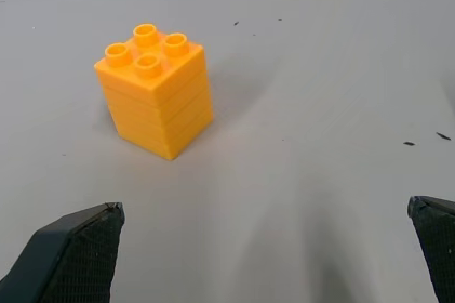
Query: For a two-finger grasp, how wide is the orange-yellow cube? Round it.
Result: ~4cm
Query: What's the range from the camera to the orange-yellow cube? Round it.
Result: ~15cm
